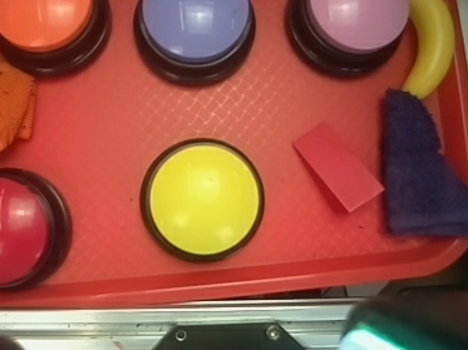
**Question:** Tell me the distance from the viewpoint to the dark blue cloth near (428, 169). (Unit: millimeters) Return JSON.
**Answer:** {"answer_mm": 289}

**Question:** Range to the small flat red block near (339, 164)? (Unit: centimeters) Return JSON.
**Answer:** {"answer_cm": 29.3}

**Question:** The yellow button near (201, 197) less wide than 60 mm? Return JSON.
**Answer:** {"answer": false}

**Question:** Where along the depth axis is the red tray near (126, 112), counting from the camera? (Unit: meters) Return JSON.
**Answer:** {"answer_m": 0.309}

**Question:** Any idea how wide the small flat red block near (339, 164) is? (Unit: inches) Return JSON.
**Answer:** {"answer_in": 1.3}

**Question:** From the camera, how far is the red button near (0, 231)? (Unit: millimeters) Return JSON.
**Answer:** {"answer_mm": 276}

